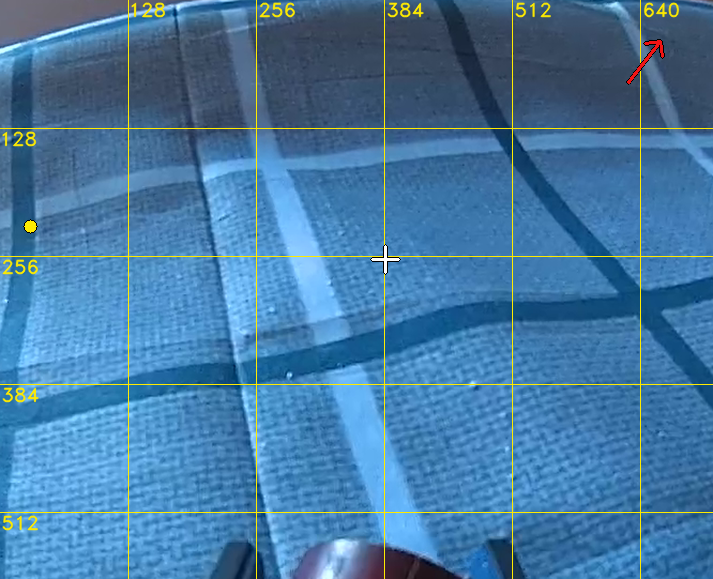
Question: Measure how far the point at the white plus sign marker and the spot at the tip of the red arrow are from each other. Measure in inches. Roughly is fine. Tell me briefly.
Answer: roughly 9 in

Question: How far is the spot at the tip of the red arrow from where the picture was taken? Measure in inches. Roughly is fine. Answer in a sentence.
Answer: The spot at the tip of the red arrow sits about 13 in away.

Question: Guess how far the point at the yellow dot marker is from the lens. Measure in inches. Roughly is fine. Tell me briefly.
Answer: Looks like 9 in.

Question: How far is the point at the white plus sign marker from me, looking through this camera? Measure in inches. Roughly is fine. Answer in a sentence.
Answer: That's 8 in.

